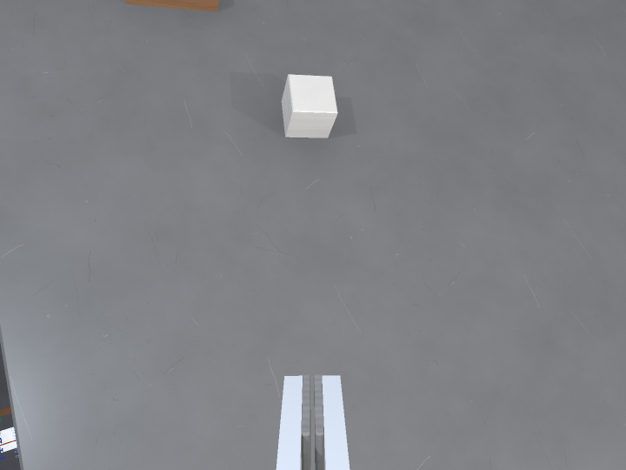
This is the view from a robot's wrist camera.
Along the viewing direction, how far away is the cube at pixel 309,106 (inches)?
16.8 inches
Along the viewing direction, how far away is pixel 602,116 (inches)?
21.3 inches
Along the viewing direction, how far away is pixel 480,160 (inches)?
19.1 inches
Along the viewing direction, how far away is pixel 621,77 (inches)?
22.4 inches
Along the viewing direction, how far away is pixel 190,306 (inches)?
15.0 inches
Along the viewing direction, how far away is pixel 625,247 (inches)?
18.9 inches
